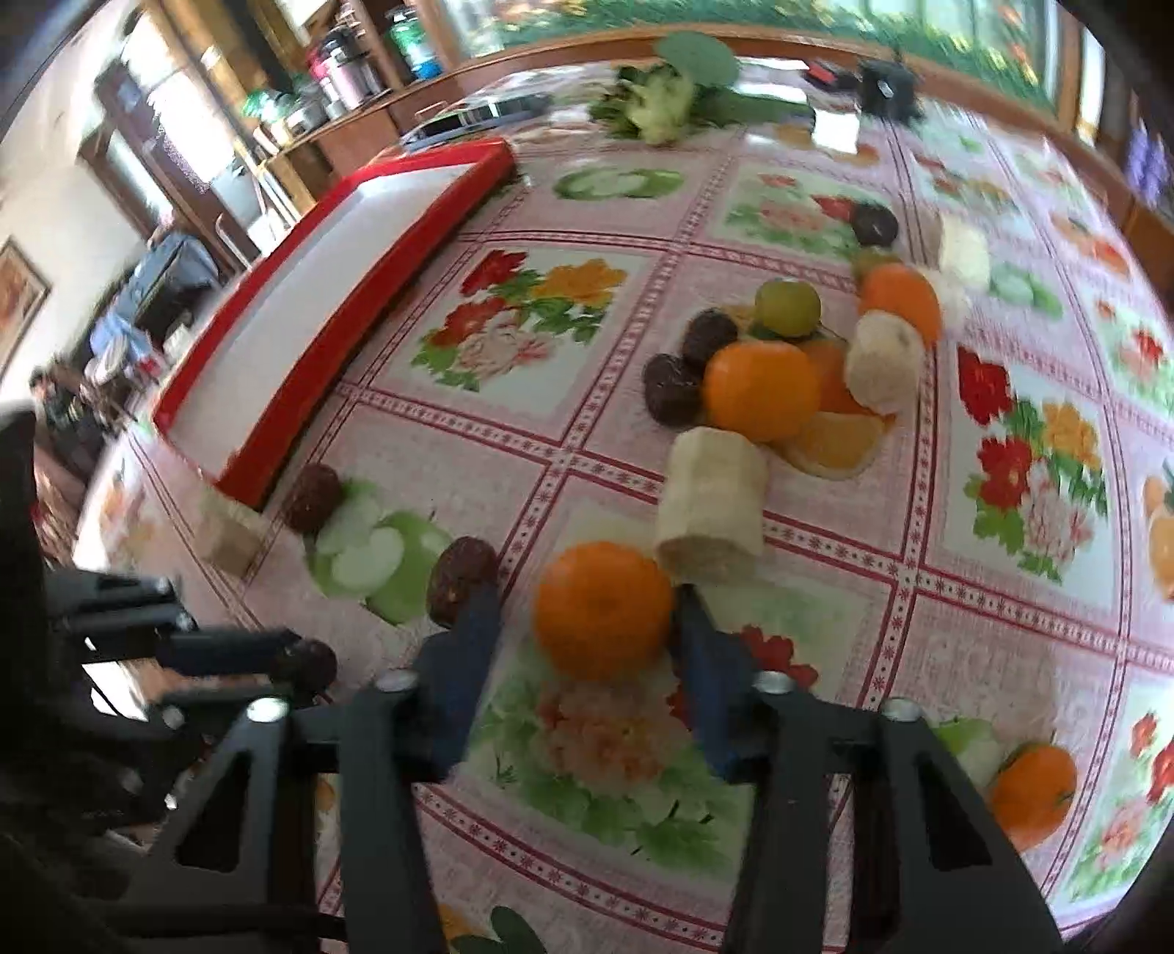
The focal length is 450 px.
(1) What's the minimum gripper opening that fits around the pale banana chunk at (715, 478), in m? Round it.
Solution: 0.03
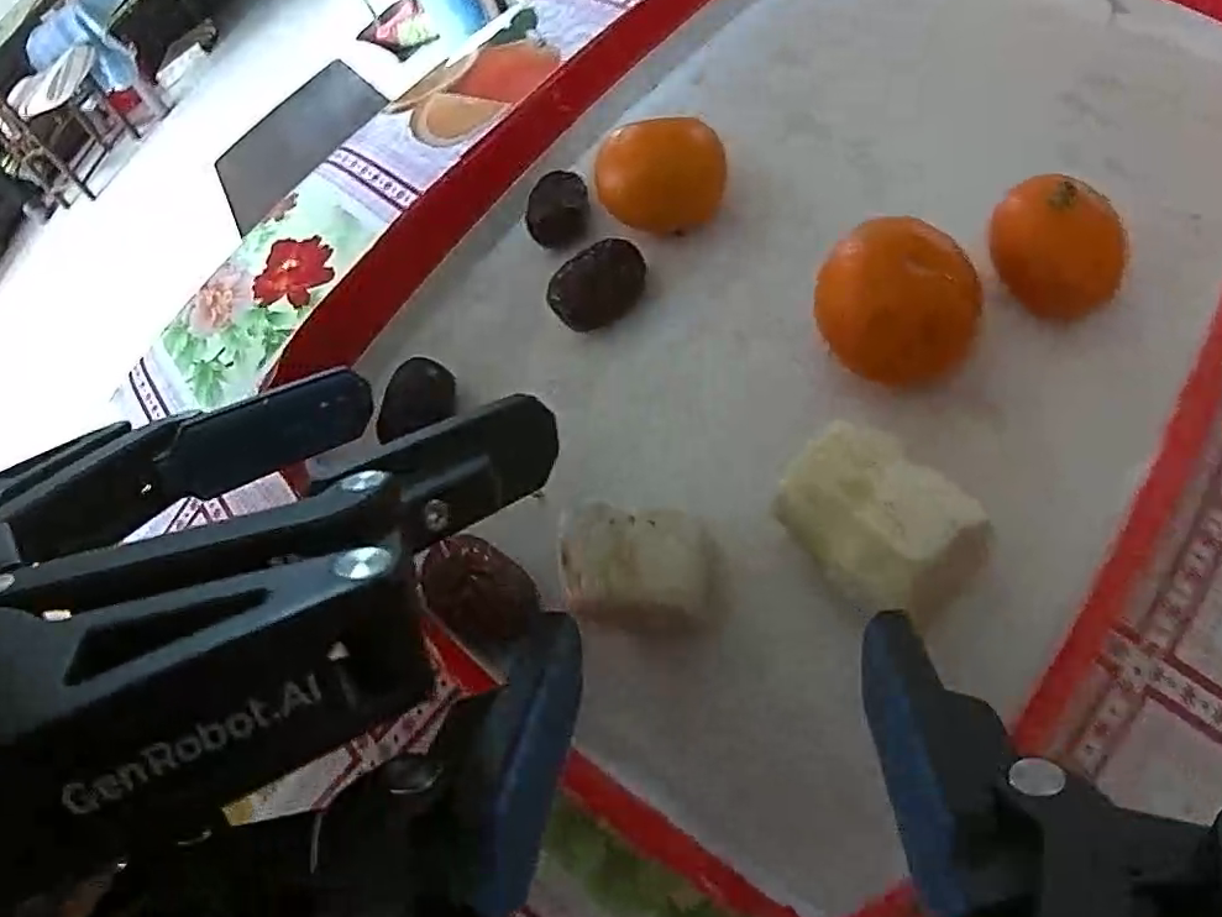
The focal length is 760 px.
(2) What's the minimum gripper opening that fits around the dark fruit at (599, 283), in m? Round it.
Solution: 0.03
